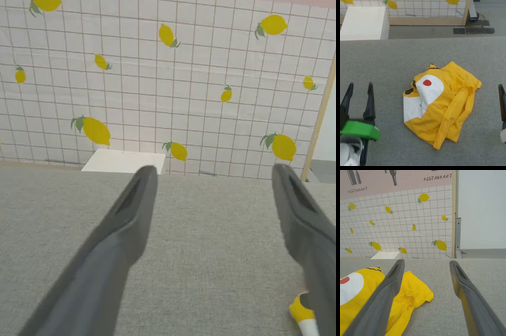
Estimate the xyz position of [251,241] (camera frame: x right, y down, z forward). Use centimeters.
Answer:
(8.5, 7.6, 29.4)

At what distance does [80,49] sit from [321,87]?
68.3cm

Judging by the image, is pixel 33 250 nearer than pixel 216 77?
Yes

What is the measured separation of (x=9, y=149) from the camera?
988mm

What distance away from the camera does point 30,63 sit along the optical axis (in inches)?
32.89

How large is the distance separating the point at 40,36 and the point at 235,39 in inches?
20.52

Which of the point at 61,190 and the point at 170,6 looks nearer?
the point at 61,190

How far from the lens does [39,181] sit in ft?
1.310

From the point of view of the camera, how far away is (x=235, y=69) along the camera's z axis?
2.577 feet

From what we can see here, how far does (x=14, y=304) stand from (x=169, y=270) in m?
0.121

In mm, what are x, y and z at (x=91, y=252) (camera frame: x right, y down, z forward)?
(-19, 21, 76)

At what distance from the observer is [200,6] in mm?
719

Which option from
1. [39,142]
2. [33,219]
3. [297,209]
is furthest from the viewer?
[39,142]

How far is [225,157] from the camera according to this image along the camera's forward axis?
0.927 meters

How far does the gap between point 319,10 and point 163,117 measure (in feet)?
1.695

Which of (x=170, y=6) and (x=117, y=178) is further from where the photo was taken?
(x=170, y=6)

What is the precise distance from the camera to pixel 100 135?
3.043 ft

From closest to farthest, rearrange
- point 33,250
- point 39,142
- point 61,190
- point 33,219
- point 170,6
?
point 33,250 < point 33,219 < point 61,190 < point 170,6 < point 39,142

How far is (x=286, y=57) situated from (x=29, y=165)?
0.872m

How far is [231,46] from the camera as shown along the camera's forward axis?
0.758 m

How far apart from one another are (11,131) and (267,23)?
0.823 m

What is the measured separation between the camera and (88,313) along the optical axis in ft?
0.211

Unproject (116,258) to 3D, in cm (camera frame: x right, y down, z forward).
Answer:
(-1.3, 2.3, 7.8)
